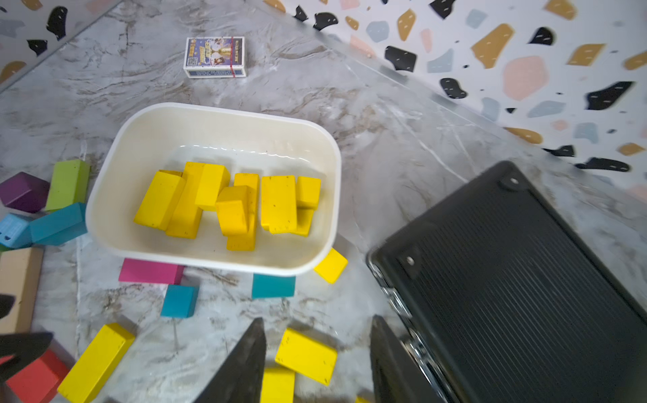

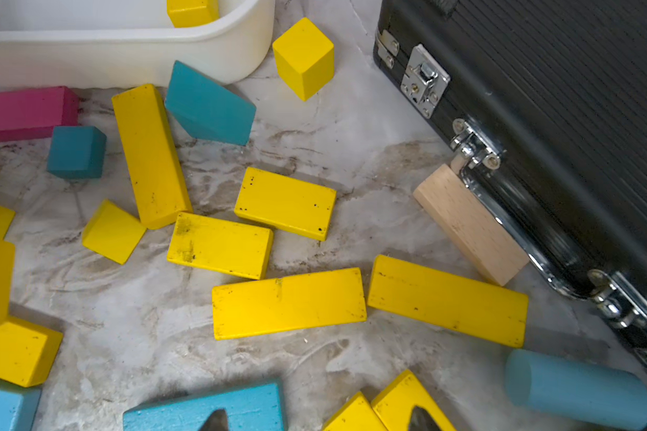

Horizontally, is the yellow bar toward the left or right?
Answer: right
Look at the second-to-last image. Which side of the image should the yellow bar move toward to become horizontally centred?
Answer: right
